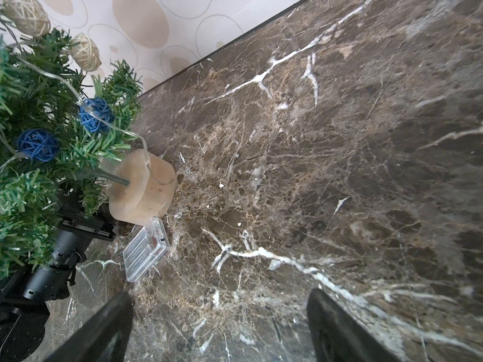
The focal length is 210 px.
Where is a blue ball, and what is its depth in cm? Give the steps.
Location: (36, 141)
Endpoints: (31, 158), (45, 130)
Size in pixels = sqrt((45 - 31)**2 + (158 - 130)**2) = 31 px
True size ~ 2.9 cm
Depth = focal length * true size / size in pixels = 210 * 2.9 / 31 = 19.6 cm
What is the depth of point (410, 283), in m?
0.139
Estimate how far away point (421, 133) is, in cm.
16.0
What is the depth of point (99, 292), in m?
0.360
